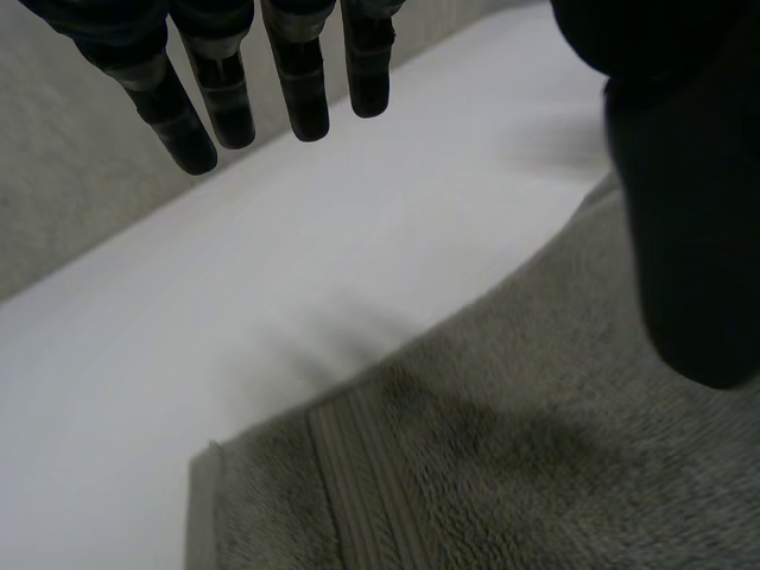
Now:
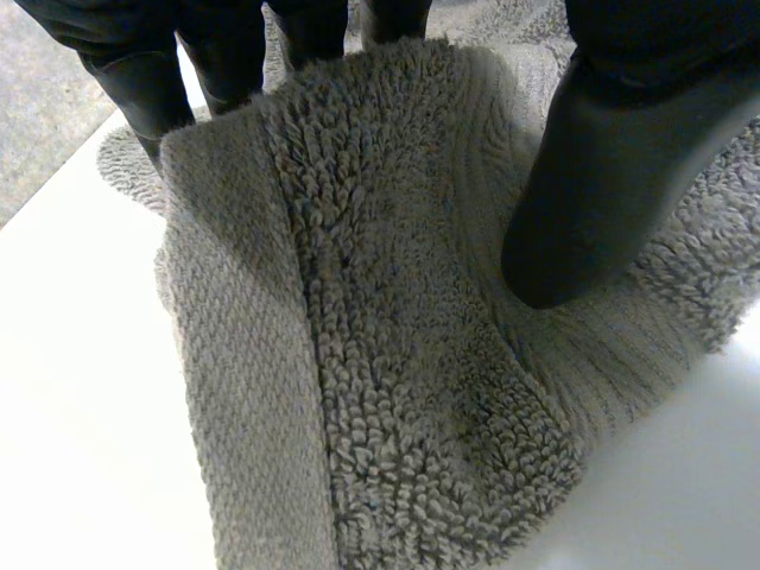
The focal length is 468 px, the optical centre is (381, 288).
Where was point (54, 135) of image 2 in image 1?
[47, 249]
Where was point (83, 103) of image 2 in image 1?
[86, 225]
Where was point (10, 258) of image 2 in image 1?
out of view
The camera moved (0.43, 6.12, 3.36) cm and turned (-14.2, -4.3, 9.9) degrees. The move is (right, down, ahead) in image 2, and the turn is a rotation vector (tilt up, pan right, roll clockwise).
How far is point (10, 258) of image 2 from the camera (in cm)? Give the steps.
Same point in image 1: out of view, so can't triangulate
Depth ≈ 43.5 cm
